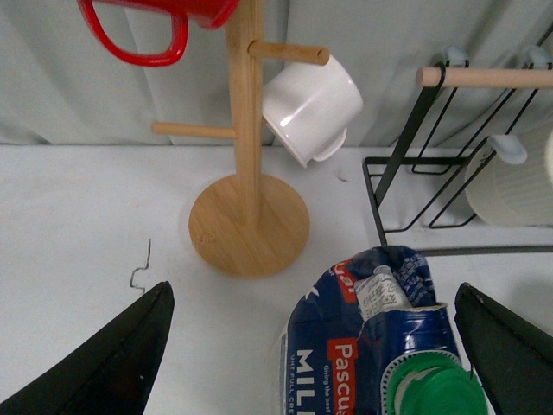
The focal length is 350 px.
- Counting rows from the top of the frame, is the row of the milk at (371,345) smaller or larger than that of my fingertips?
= larger
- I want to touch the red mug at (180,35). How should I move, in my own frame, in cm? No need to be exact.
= left by 5, up by 6, forward by 10
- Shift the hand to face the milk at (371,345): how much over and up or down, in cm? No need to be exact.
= right by 3, down by 3
